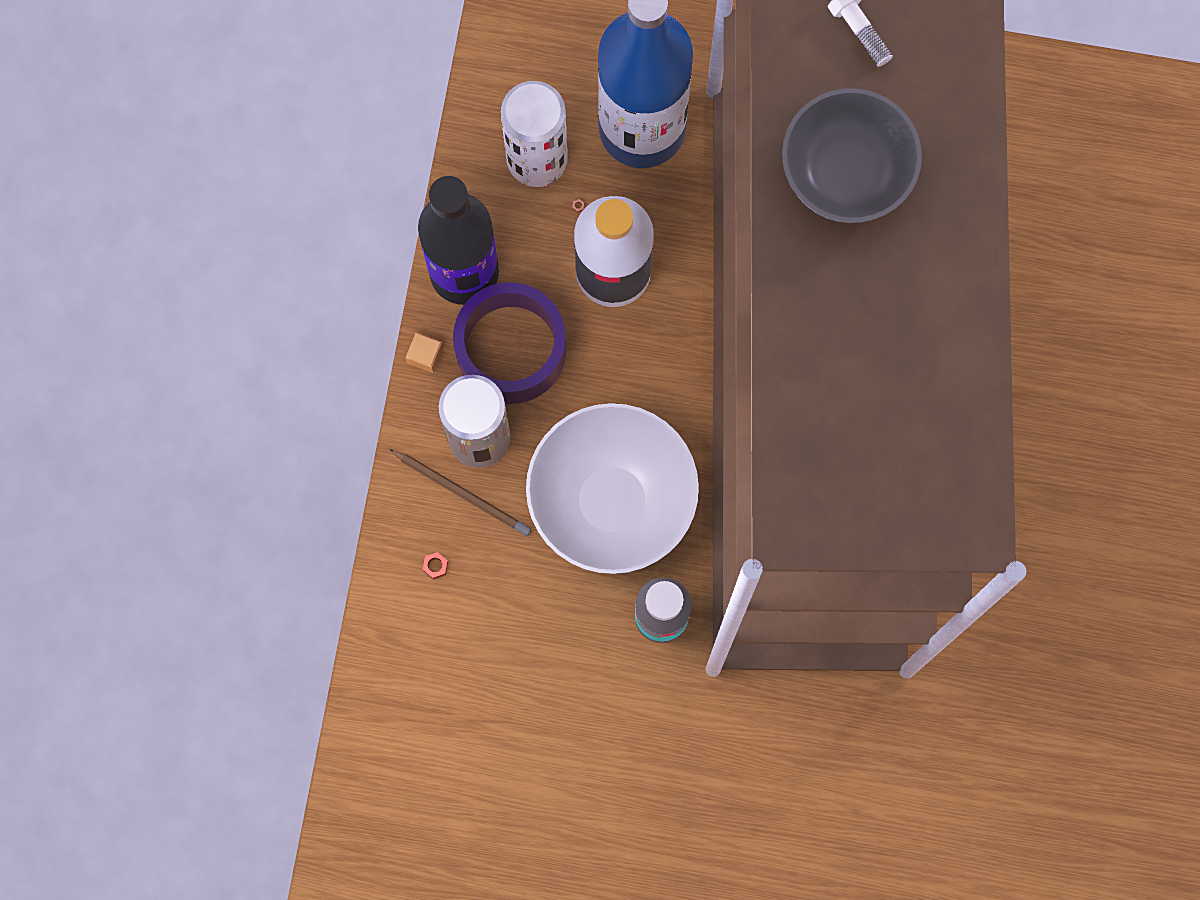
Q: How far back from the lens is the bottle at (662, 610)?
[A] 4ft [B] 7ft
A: [B]
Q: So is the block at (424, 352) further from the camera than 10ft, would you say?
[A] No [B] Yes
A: [A]
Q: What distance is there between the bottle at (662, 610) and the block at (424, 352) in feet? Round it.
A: 1ft
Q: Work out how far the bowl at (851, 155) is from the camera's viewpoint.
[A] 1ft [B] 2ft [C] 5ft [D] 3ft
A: [C]
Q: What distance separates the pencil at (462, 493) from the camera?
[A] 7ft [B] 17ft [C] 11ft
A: [A]
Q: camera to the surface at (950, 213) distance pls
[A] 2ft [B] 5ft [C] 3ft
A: [B]
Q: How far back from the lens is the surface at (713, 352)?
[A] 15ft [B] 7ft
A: [B]
